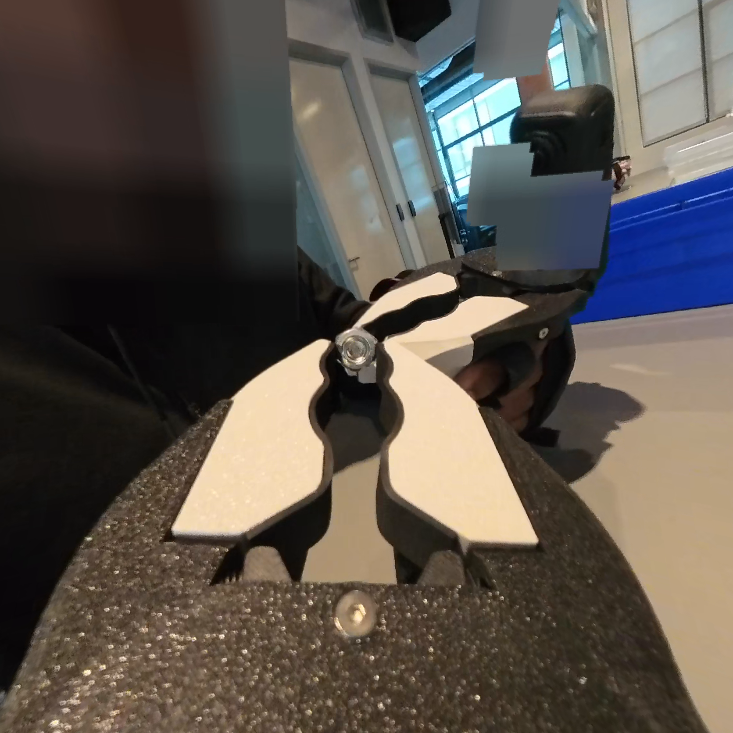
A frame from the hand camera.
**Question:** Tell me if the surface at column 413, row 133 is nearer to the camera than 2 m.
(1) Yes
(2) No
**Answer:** (2) No

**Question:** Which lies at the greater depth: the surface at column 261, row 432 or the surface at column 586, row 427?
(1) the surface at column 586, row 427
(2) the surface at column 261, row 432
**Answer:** (1) the surface at column 586, row 427

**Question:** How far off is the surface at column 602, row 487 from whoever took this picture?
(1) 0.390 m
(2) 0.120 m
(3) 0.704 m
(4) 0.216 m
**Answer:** (4) 0.216 m

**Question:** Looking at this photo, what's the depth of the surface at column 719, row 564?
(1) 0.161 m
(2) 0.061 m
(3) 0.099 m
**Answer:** (1) 0.161 m

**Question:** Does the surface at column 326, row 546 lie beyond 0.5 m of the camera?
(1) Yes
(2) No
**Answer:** (2) No

